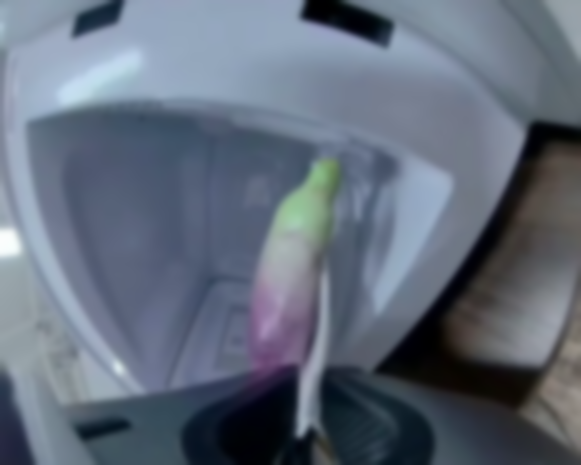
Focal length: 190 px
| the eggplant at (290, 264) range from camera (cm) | 11.3 |
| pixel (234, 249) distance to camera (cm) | 36.5 |
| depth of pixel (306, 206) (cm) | 11.9 |
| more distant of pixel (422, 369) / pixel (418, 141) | pixel (422, 369) |
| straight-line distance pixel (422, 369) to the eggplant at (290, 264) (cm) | 11.0 |
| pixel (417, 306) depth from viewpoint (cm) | 8.4 |
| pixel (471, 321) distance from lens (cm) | 7.0 |
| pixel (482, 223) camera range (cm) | 6.2 |
